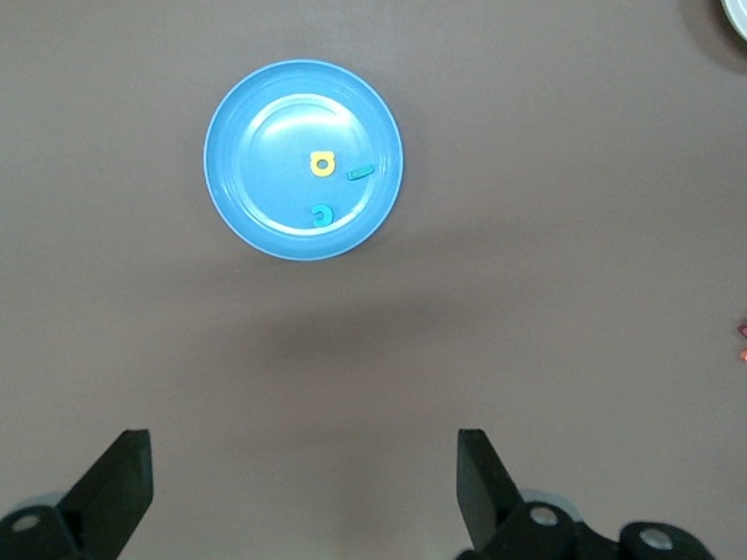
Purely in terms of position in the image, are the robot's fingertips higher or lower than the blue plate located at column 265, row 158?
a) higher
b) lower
b
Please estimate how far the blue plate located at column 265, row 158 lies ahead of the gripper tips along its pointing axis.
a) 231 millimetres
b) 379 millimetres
b
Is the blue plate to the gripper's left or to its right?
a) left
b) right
a
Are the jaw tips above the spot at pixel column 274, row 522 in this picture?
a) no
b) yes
b
